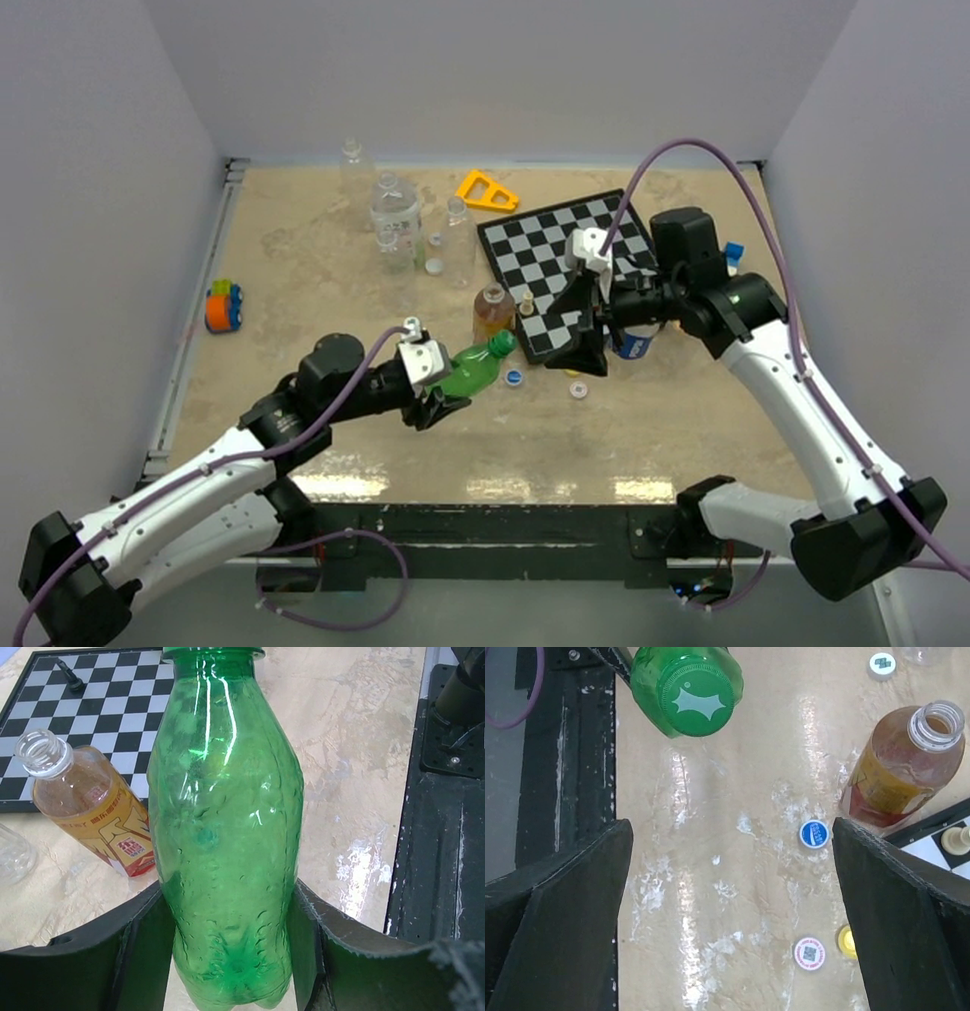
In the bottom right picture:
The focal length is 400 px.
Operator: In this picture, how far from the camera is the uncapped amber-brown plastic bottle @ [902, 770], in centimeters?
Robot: About 26.8 cm
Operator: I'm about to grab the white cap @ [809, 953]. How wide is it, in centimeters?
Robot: About 2.9 cm
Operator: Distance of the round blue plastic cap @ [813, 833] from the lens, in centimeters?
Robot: About 39.1 cm
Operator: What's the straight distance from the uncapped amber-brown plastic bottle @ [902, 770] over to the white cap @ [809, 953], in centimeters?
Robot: About 19.8 cm
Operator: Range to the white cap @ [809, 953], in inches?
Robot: About 14.3 in
